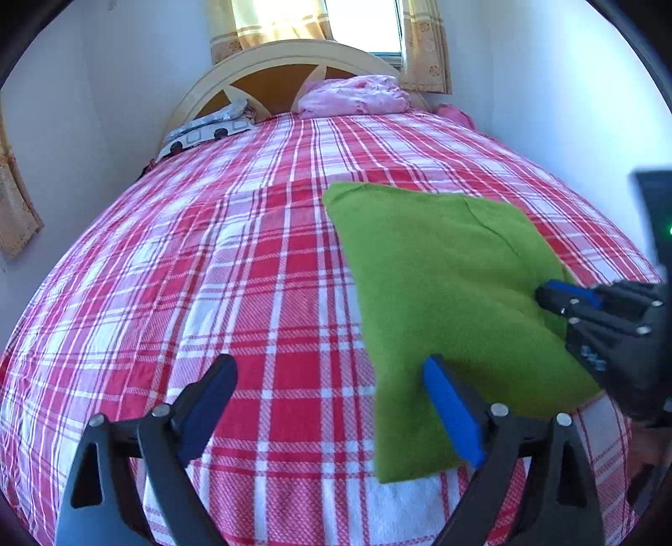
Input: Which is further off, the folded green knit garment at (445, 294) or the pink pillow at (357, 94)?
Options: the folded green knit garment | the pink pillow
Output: the pink pillow
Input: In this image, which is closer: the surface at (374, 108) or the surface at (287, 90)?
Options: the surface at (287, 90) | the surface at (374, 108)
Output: the surface at (374, 108)
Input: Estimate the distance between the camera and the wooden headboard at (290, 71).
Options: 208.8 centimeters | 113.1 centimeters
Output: 113.1 centimeters
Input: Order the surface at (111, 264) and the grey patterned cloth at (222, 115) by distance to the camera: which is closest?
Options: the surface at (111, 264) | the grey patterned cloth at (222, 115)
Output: the surface at (111, 264)
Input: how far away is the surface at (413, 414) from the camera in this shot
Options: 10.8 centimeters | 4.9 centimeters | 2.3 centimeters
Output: 10.8 centimeters
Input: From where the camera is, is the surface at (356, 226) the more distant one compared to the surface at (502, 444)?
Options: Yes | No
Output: Yes
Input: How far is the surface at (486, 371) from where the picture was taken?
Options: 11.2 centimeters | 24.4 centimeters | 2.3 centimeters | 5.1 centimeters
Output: 11.2 centimeters
